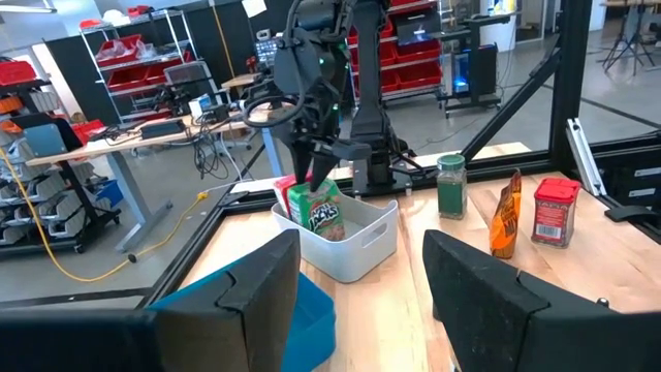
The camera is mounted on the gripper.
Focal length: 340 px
**Question:** Estimate the small jar's real width, not how big it looks in the image. Measure in centimetres.
**Answer:** 4.7 centimetres.

**Question:** Looking at this picture, how long is the small jar? Measure in centimetres.
**Answer:** 11.4 centimetres.

**Question:** Which is farther out, the small jar or the orange packet at pixel <503, 230>?
**Answer:** The small jar.

